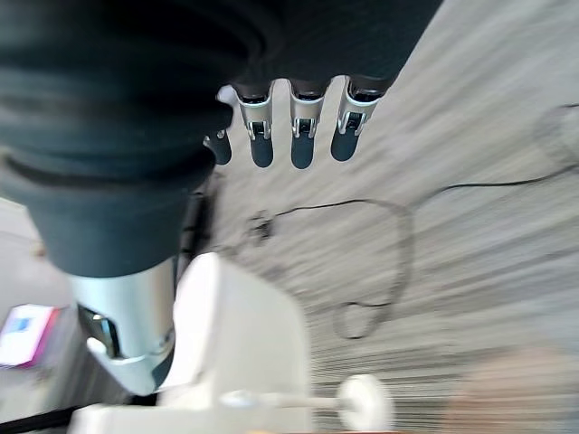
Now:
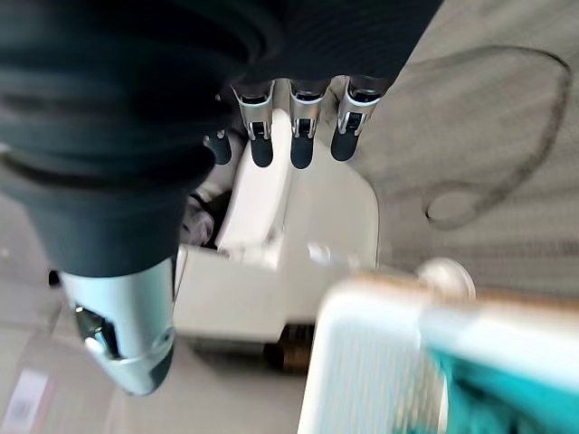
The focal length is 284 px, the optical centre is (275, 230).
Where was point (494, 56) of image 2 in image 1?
[362, 203]
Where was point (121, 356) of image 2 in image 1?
on the gripper
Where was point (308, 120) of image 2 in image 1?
on the gripper
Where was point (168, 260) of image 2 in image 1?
on the gripper
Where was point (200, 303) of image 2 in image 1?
out of view
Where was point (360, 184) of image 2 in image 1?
[284, 306]
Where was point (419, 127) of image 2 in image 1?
[324, 253]
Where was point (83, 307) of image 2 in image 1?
on the gripper
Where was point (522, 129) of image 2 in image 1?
[387, 258]
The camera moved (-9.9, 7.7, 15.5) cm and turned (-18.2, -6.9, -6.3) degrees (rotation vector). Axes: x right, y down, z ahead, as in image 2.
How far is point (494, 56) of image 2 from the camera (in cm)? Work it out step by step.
Match in image 1: (362, 203)
Lens distortion: small
Corrected for the turn = (362, 203) rotated by (18.2, 6.9, 6.3) degrees = (419, 116)
Shift in x = 419 - 494 = -75 px
Pixels from centre = 419 - 275 = 144 px
Depth = (focal length · move right - pixels from centre · move ahead) / shift = (284 · (-9.9) - 144 · 15.5) / (-75) = (-2811.6 - 2232) / (-75) = -5043.6 / (-75) = 67.2 cm
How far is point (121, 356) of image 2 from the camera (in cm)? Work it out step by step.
Match in image 1: it moves with the camera, so can't triangulate
Depth by eye ≈ 6.6 cm
